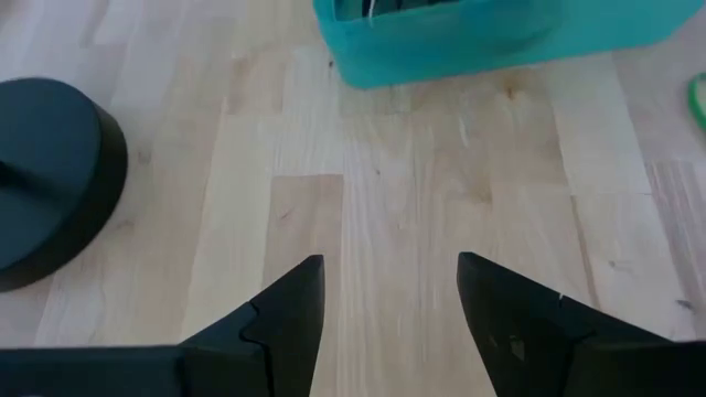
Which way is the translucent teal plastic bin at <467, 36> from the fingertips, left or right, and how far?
5.9 centimetres to the right
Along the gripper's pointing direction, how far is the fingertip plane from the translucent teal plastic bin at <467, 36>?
approximately 14.8 centimetres
